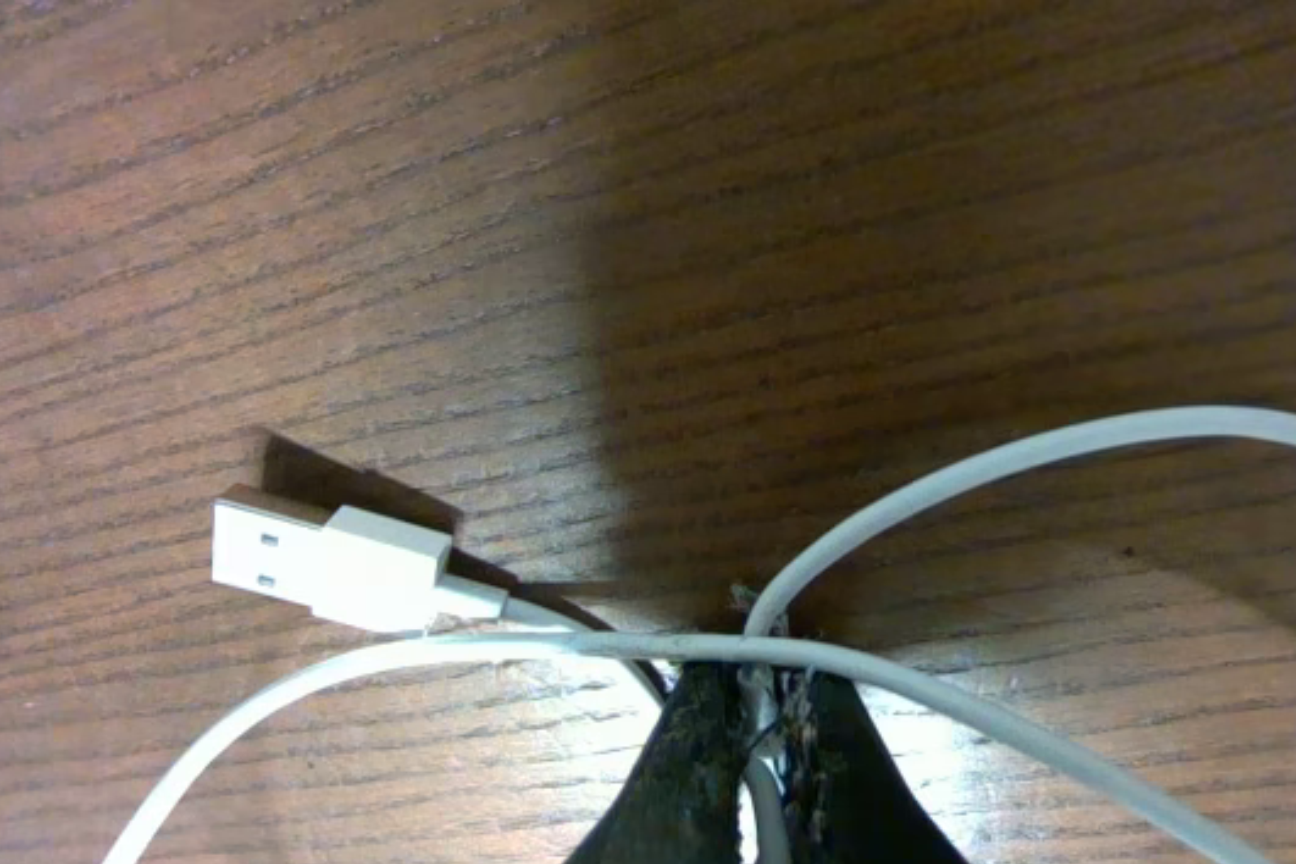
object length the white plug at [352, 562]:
3.6 cm
